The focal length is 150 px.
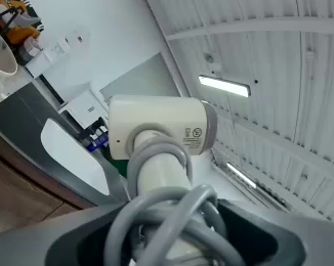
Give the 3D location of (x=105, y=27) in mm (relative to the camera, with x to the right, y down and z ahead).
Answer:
(-1251, -2091, 2605)

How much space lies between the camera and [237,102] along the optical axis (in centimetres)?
289.9

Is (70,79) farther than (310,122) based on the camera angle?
Yes

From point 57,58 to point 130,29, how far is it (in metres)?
1.562

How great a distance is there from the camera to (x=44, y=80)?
8.226 feet

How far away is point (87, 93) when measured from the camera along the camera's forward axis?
8.622ft

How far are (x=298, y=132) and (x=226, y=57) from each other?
5.473 feet

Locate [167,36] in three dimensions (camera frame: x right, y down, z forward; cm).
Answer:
(-0.5, -209.9, 302.1)

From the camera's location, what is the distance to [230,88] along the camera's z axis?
2240mm

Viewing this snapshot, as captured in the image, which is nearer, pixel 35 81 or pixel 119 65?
pixel 35 81

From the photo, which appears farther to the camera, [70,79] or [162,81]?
[162,81]

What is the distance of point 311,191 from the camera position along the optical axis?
2.245 metres

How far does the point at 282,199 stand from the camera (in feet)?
11.398

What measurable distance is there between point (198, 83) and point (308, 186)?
3.395 m

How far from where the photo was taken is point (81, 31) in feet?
7.570

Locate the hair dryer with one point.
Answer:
(160,130)

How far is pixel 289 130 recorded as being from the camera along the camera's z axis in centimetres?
207.6

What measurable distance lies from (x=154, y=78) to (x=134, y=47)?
0.871 m
